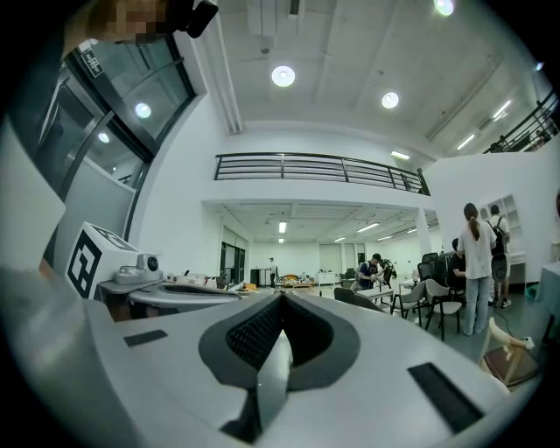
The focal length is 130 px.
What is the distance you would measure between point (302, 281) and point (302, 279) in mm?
87

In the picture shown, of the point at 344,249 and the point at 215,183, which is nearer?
the point at 215,183

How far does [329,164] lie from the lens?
122.32 inches

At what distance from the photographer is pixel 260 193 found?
261.2cm

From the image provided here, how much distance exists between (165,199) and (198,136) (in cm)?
154.5

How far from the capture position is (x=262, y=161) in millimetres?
3061

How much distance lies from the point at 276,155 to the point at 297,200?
1.38 m

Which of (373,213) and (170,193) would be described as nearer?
(170,193)

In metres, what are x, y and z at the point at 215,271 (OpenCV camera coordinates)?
(-1.775, 1.198, 3.207)

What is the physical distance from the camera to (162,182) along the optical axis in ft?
4.82

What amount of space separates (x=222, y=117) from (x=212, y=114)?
25.99 inches

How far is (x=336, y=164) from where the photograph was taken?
10.288 feet

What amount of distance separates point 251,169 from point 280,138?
57.34 inches

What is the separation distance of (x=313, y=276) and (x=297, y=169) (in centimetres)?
512.9

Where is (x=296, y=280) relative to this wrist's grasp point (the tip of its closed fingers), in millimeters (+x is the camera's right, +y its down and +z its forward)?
(672, 2564, 6053)

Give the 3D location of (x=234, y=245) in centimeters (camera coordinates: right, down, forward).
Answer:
(-204.7, 81.0, 548.6)

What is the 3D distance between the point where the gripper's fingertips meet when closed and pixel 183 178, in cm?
265.2

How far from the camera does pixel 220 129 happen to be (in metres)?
2.99

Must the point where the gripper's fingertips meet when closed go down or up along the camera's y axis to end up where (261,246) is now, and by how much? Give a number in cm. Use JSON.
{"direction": "down", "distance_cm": 93.1}

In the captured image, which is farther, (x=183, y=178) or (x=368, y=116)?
(x=368, y=116)

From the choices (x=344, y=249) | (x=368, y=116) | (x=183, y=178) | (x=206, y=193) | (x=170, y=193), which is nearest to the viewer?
(x=170, y=193)

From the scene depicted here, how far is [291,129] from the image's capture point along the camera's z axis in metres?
3.60

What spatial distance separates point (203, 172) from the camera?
2532 mm

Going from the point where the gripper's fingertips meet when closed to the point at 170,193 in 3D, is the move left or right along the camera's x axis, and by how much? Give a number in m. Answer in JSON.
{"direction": "left", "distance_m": 1.716}

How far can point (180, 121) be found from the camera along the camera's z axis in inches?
64.88

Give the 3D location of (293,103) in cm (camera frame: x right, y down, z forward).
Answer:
(30.5, -340.1, 287.5)

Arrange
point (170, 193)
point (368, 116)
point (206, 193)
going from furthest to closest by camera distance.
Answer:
point (368, 116)
point (206, 193)
point (170, 193)
